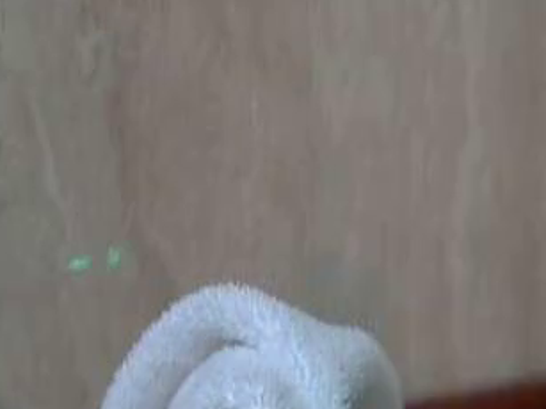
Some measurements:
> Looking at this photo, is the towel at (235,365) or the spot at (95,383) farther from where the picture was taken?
spot at (95,383)
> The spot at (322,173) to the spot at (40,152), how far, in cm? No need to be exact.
15
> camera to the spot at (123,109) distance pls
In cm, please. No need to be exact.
30
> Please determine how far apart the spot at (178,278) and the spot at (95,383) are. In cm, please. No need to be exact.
8
